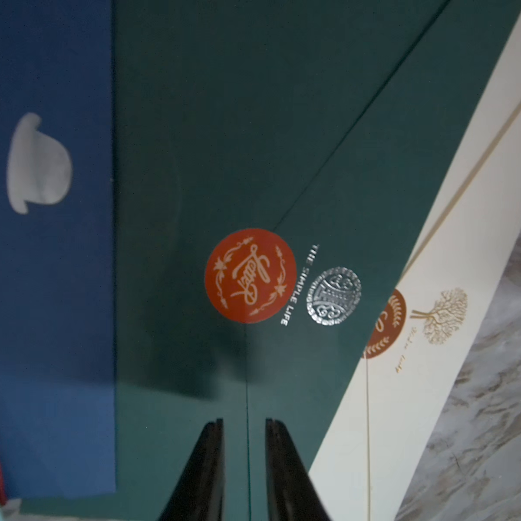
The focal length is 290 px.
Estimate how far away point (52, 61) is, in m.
0.07
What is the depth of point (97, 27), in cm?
7.1
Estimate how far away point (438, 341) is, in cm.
14.1
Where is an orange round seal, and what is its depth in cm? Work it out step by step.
Pixel: (250, 268)
Endpoints: (232, 319), (268, 231)
Size in pixels = √((268 − 232)² + (319 − 231)²) = 95 px
Physical size ≈ 3.2 cm
Distance = focal length × physical size / size in pixels = 290 × 3.2 / 95 = 9.8 cm
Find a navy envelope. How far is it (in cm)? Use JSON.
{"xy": [15, 62], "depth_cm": 7.0}
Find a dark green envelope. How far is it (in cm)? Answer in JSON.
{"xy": [293, 116], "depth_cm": 8.8}
